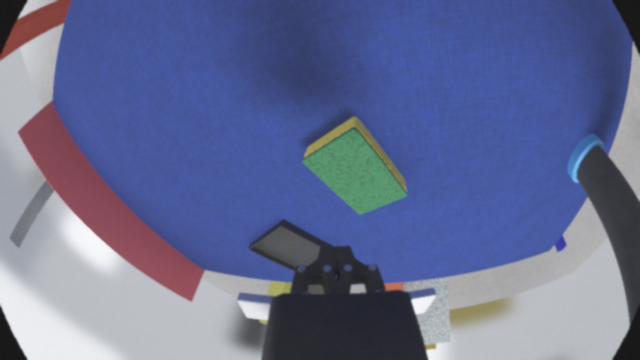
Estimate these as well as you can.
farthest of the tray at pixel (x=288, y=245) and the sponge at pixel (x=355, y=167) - The tray
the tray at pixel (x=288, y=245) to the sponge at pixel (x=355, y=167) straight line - 286 millimeters
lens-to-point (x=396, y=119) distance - 211 millimeters
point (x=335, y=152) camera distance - 220 millimeters
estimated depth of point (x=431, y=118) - 200 millimeters
